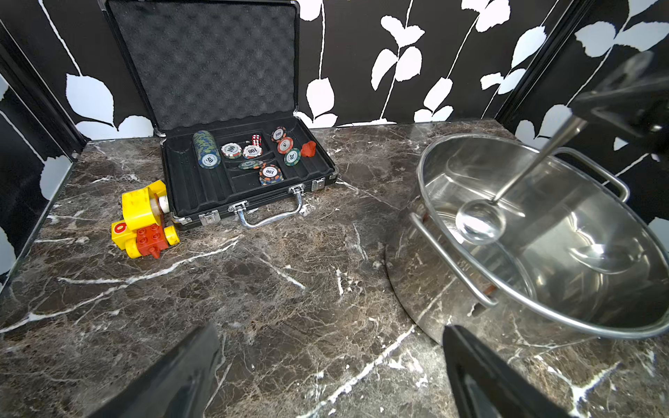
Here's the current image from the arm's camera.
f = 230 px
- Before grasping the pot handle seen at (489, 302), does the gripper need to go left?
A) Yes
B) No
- B) No
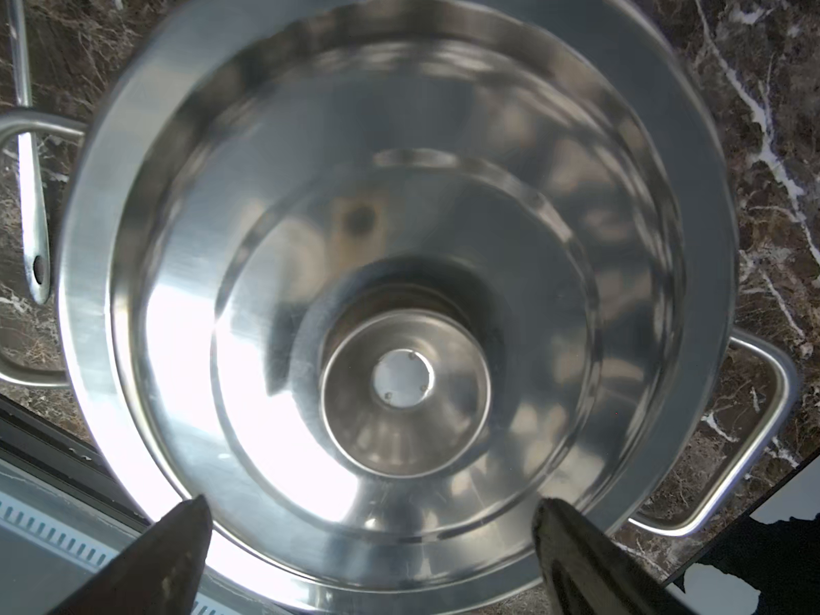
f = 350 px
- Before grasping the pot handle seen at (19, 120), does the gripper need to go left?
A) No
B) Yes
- B) Yes
